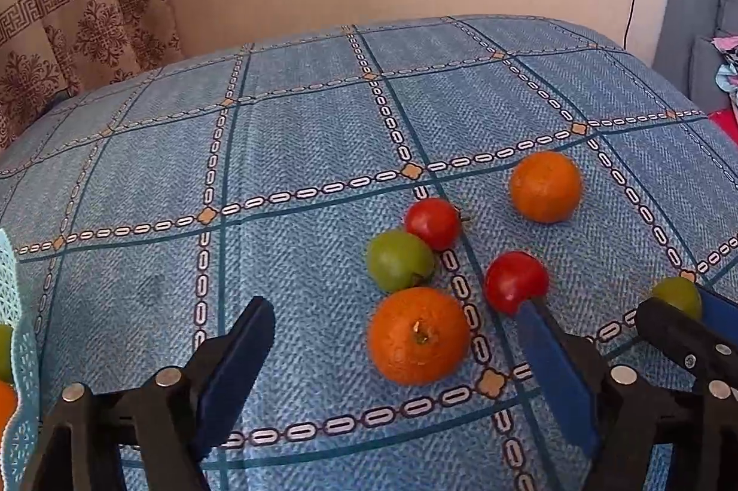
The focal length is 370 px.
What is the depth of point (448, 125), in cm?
24.7
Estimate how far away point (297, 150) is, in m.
0.232
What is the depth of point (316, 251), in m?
0.183
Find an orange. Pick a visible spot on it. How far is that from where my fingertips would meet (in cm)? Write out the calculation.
Where the fingertips would meet: at (392, 301), depth ≈ 13.1 cm
Orange: at (418, 332), depth ≈ 12.1 cm
Forward = object depth - fingertip depth = 12.1 - 13.1 = -1.0 cm
Right of the fingertips ≈ 0.9 cm
Down from the fingertips ≈ 0.9 cm
Total distance = sqrt(forward^2 + right^2 + down^2) = sqrt((-1.0)^2 + 0.9^2 + 0.9^2) = 1.6 cm
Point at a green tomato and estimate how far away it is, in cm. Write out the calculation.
Pixel: (398, 257)
Edges: (368, 270), (429, 248)
Apparent size = sqrt((429 - 368)^2 + (270 - 248)^2) = 65 px
Real size ≈ 2.8 cm
Depth = focal length * real size / apparent size = 370 * 2.8 / 65 = 15.9 cm
